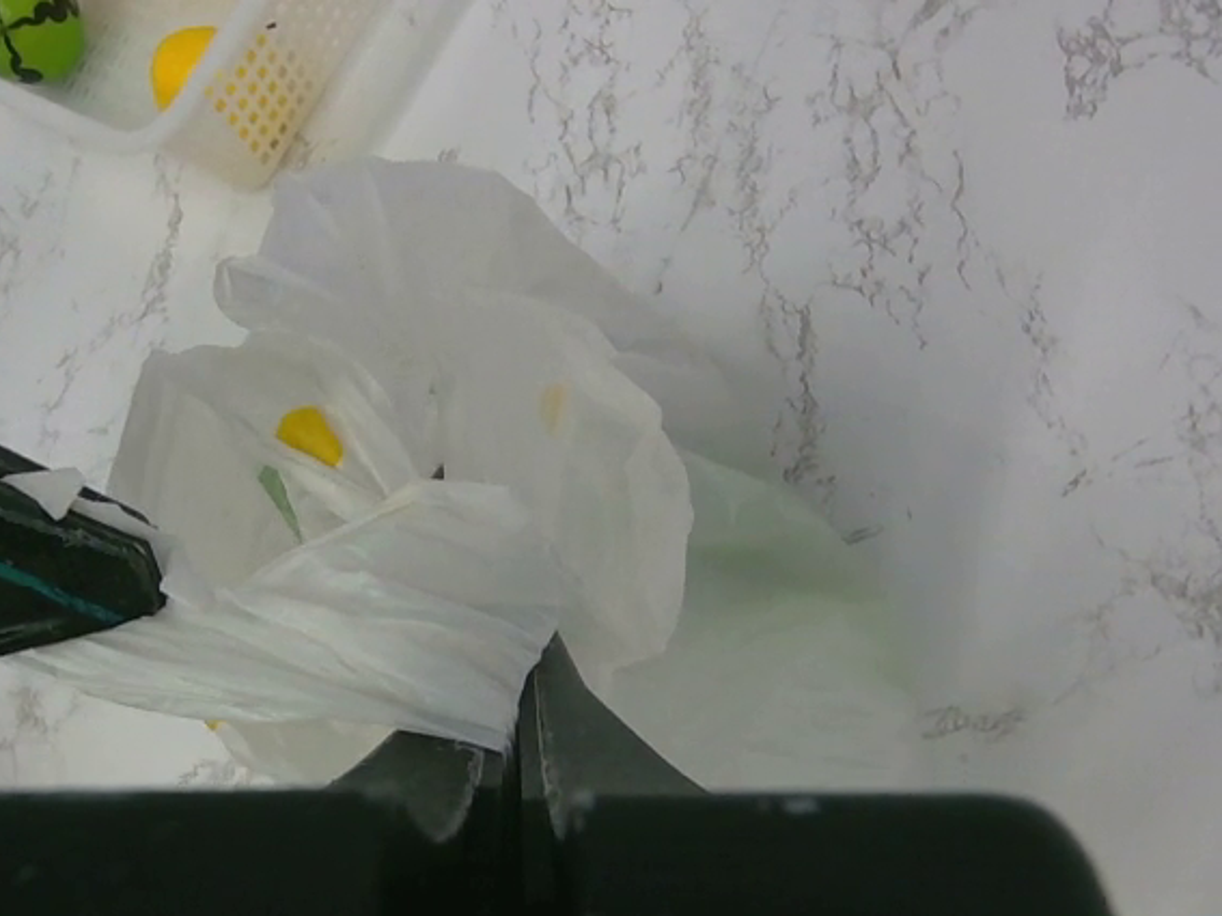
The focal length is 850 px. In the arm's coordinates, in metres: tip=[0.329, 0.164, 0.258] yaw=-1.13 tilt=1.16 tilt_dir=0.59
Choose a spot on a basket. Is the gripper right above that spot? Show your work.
Basket: at (276, 52)
Going straight down, the gripper lands at: (704, 703)
Error right in the picture ≈ -0.203 m
Error up in the picture ≈ 0.355 m
Picture right, in the arm's axes = (cos(yaw), sin(yaw)) = (cos(-1.13), sin(-1.13)) = (0.427, -0.904)
Picture up, in the arm's axes = (-sin(yaw), cos(yaw)) = (0.904, 0.427)
Move = error right × picture right + error up × picture up = -0.203 × (0.427, -0.904) + 0.355 × (0.904, 0.427) = (0.234, 0.335) m
Goal = tip + move = (0.329, 0.164) + (0.234, 0.335) = (0.563, 0.499) m
Distance to move = √(0.234² + 0.335²) = 0.409 m
Lined up (within 0.02 m)? 0.409 ≥ 0.02, so no
